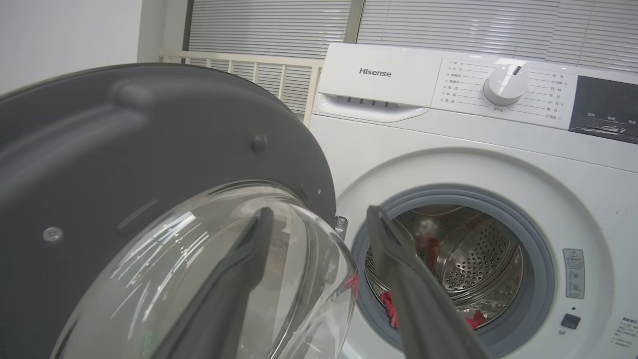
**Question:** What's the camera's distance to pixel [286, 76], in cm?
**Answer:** 132.1cm

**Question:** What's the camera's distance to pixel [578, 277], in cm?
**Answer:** 36.0cm

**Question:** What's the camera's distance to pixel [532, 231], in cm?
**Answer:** 37.2cm

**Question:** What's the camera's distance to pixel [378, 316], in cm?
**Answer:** 48.2cm

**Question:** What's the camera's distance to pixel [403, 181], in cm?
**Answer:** 43.2cm

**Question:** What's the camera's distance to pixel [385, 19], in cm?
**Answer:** 130.1cm

